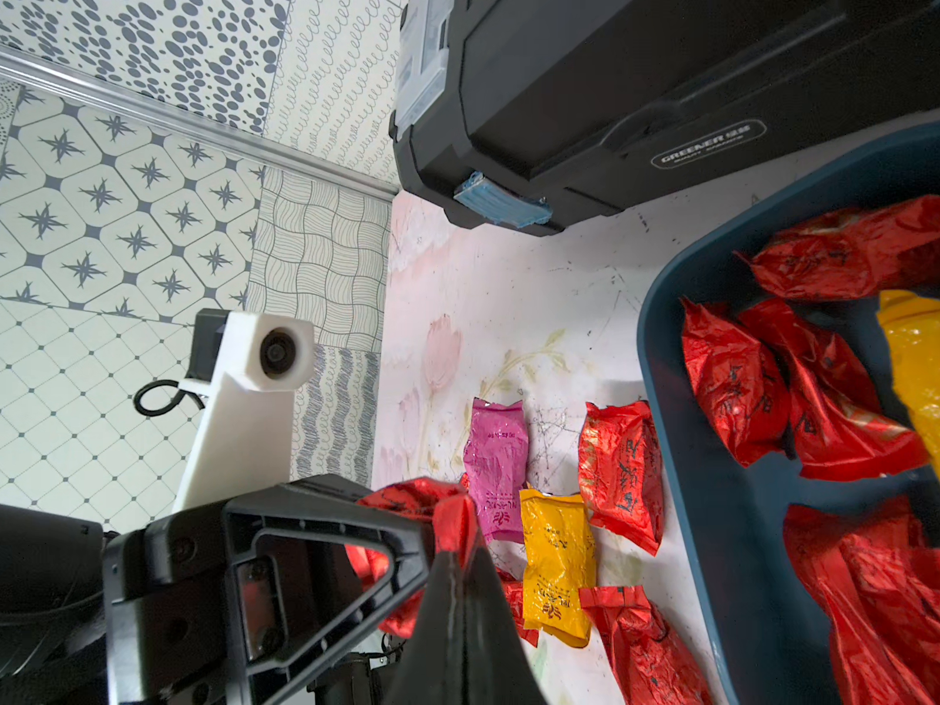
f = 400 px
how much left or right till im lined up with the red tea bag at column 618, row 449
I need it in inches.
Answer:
4.6 inches right
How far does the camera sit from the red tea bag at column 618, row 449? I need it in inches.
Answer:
about 11.6 inches
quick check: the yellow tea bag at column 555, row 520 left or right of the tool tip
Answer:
right
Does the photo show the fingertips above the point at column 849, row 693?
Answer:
yes
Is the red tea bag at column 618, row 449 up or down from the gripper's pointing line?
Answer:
down
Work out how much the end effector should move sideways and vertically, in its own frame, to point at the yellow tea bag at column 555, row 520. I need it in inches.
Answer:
3.1 inches right, 6.9 inches down
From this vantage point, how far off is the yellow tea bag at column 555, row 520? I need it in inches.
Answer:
about 12.7 inches
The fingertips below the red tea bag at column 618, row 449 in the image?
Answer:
yes
